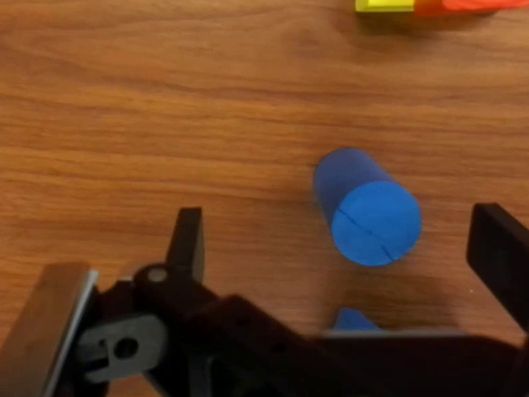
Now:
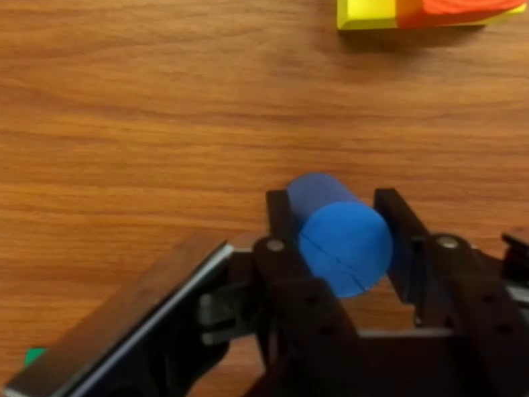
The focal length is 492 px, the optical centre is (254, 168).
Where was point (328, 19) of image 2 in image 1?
[347, 1]
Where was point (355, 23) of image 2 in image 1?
[374, 8]
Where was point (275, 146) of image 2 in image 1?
[291, 121]
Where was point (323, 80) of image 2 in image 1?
[339, 60]
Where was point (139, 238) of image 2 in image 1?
[160, 203]
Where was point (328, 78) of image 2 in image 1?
[344, 58]
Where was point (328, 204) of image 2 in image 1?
moved
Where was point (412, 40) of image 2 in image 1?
[425, 23]
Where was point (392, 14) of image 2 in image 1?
[410, 2]
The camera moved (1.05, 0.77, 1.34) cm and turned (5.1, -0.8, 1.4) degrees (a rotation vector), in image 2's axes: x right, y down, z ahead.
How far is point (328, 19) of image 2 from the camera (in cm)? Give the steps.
Match in image 1: (347, 1)
Lens distortion: small
Corrected for the turn = (347, 1) rotated by (-5.1, 0.8, -1.4) degrees = (348, 46)
Shift in y = 46 − 19 = 27 px
Pixels from centre = 46 − 168 = -122 px
Depth = (focal length × move down − pixels from centre × move ahead) / shift = (492 × 0.77 − (-122) × 1.34) / 27 = (378.84 − (-163.48)) / 27 = 542.32 / 27 = 20.1 cm
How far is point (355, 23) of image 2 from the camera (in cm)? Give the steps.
Match in image 1: (374, 8)
Lens distortion: small
Corrected for the turn = (374, 8) rotated by (-5.1, 0.8, -1.4) degrees = (375, 52)
Shift in y = 52 − 23 = 29 px
Pixels from centre = 52 − 168 = -116 px
Depth = (focal length × move down − pixels from centre × move ahead) / shift = (492 × 0.77 − (-116) × 1.34) / 29 = (378.84 − (-155.44)) / 29 = 534.28 / 29 = 18.4 cm
